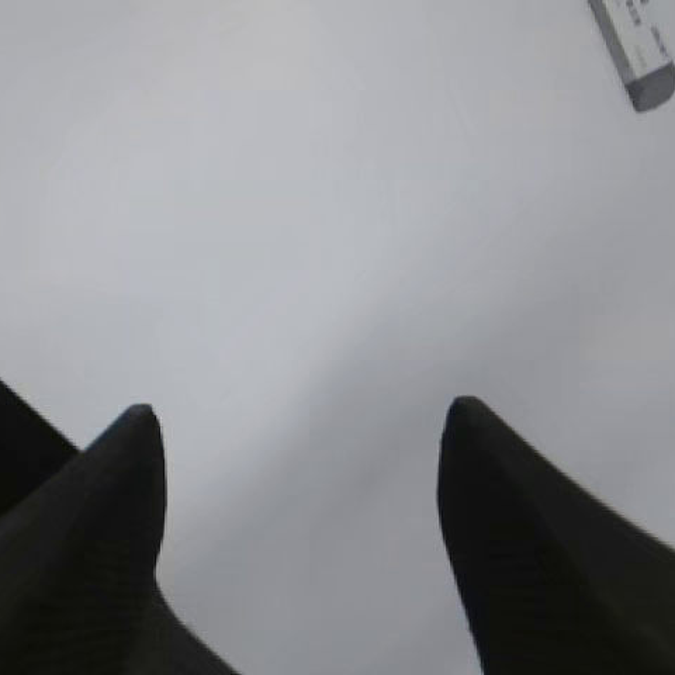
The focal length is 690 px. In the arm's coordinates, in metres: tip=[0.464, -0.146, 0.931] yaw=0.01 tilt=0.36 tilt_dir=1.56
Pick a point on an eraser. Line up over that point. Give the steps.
Eraser: at (641, 41)
Going straight down, the gripper lands at: (296, 350)
Error right in the picture ≈ 0.128 m
Error up in the picture ≈ 0.114 m
Picture right, in the arm's axes = (cos(yaw), sin(yaw)) = (cos(0.01), sin(0.01)) = (1.000, 0.010)
Picture up, in the arm's axes = (-sin(yaw), cos(yaw)) = (-0.010, 1.000)
Move = error right × picture right + error up × picture up = 0.128 × (1.000, 0.010) + 0.114 × (-0.010, 1.000) = (0.127, 0.115) m
Target = tip + move = (0.464, -0.146) + (0.127, 0.115) = (0.591, -0.031) m
Length of the move = √(0.127² + 0.115²) = 0.171 m
Lined up before the move (within 0.02 m)? 0.171 ≥ 0.02, so no
